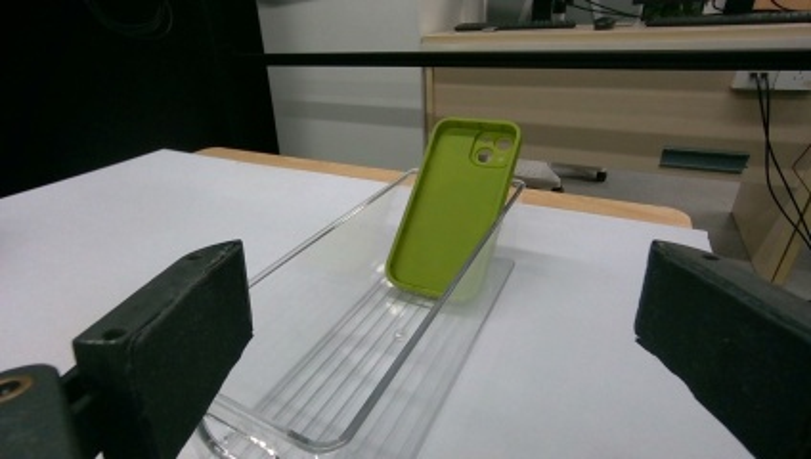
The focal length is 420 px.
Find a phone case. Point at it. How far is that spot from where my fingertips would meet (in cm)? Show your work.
Where the fingertips would meet: at (437, 253), depth ≈ 11.2 cm
Phone case: at (460, 190), depth ≈ 33.4 cm
Forward = object depth − fingertip depth = 33.4 − 11.2 = 22.2 cm
Right of the fingertips ≈ 3.6 cm
Down from the fingertips ≈ -3.7 cm
Total distance = √(forward² + right² + down²) = √(22.2² + 3.6² + (-3.7)²) = 22.8 cm
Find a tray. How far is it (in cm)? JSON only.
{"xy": [339, 383], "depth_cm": 24.4}
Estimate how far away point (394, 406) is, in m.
0.177
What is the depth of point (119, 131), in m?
1.348
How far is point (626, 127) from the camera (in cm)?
129.0
